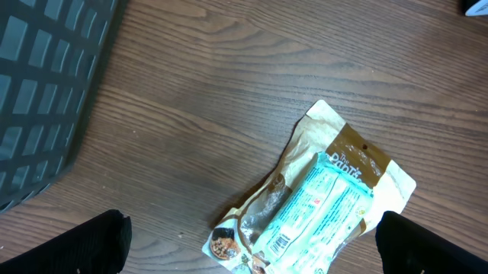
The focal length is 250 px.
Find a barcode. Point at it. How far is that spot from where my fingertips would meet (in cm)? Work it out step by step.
Where the fingertips would meet: at (242, 225), depth ≈ 9.5 cm
Barcode: at (280, 243), depth ≈ 25.5 cm
Ahead = object depth − fingertip depth = 25.5 − 9.5 = 16.0 cm
Right of the fingertips ≈ 3.7 cm
Down from the fingertips ≈ 7.6 cm
Straight-line distance = √(ahead² + right² + down²) = √(16.0² + 3.7² + 7.6²) = 18.1 cm
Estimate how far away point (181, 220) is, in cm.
30.5
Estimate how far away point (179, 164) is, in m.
0.300
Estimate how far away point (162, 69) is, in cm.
29.3
